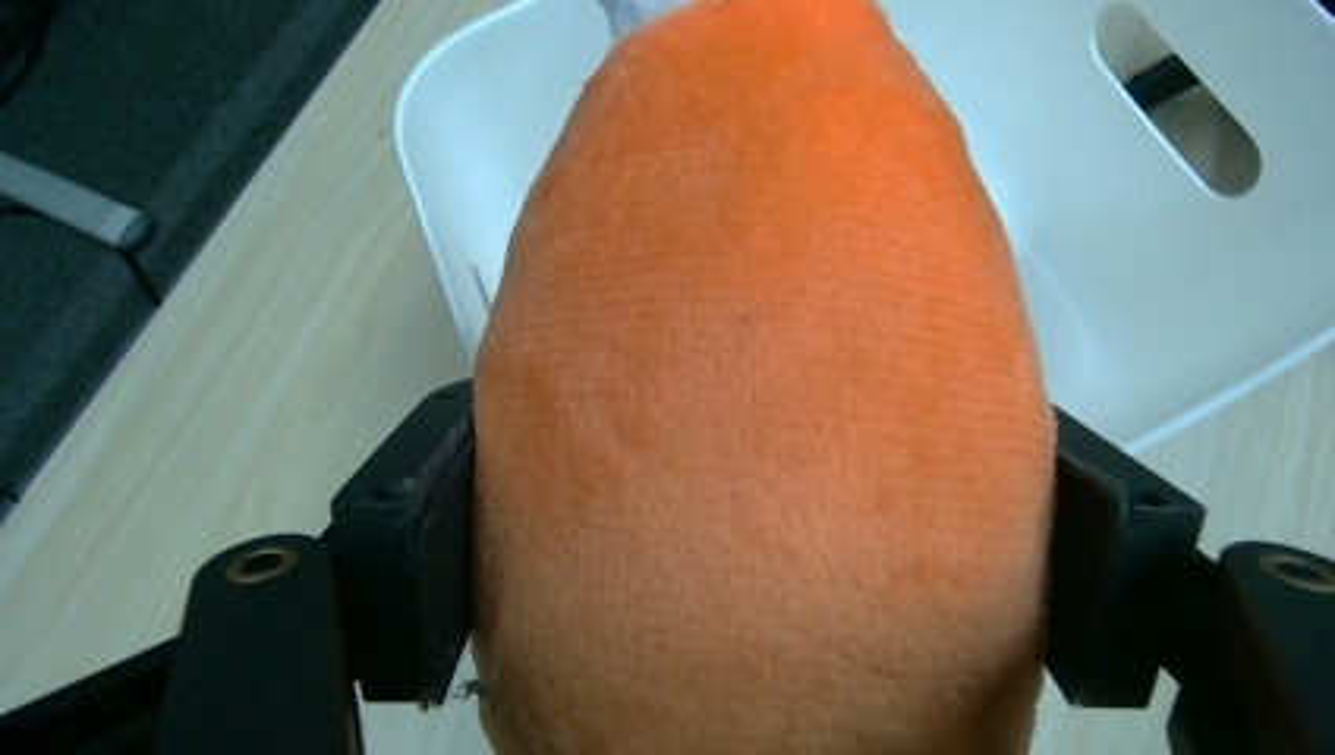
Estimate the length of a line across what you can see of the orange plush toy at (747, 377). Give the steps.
Actual size ~ 6.4 cm
Edge pixels: (477, 377), (1040, 377)
Apparent size = 1040 - 477 = 563 px
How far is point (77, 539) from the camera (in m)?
0.319
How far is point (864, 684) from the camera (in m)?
0.065
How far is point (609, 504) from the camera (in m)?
0.068
